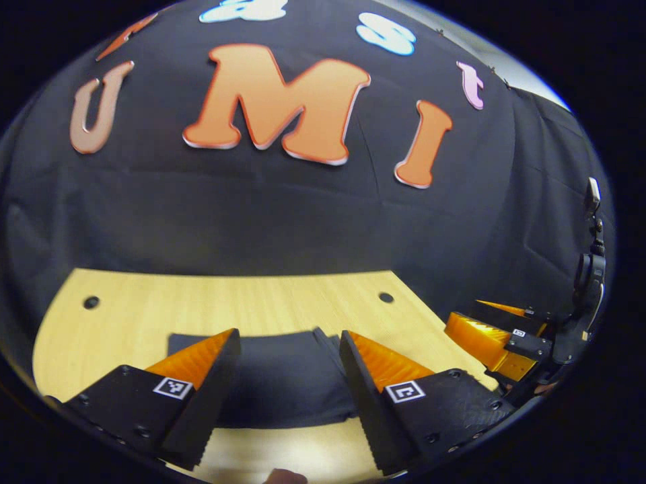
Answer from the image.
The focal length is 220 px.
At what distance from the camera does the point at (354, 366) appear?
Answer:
Depth: 106 millimetres.
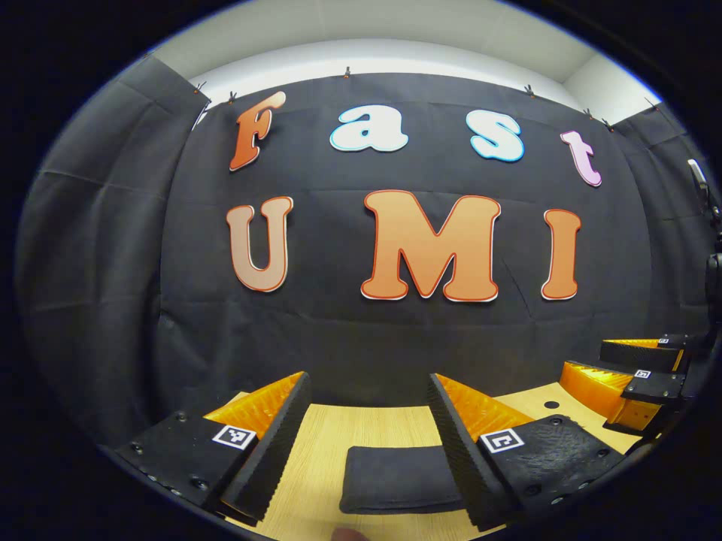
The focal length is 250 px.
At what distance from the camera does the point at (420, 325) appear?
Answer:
Depth: 589 millimetres.
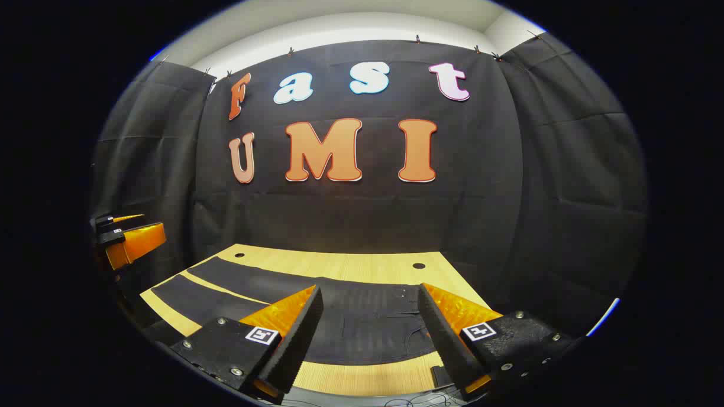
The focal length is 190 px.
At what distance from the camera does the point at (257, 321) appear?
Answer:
Depth: 81 millimetres.
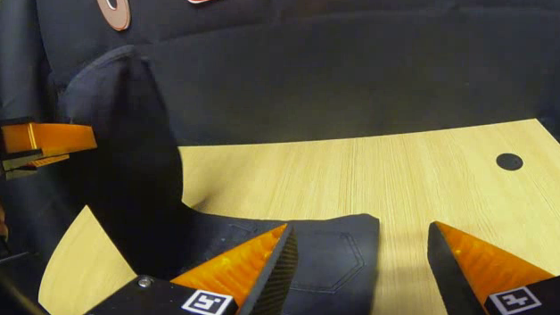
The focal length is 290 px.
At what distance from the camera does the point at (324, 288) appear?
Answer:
Depth: 320 millimetres.
